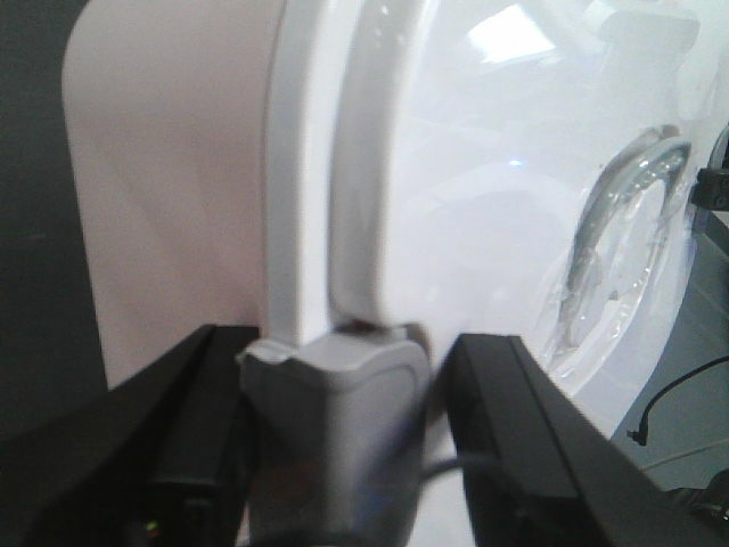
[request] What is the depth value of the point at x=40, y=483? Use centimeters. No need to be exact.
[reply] 6
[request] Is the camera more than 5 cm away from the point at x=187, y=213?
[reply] yes
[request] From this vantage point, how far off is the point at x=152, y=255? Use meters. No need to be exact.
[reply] 0.12
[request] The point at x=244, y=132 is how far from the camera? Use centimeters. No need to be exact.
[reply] 9
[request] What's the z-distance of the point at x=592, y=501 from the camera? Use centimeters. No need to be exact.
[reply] 7
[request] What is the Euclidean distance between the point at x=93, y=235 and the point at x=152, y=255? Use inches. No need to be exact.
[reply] 1
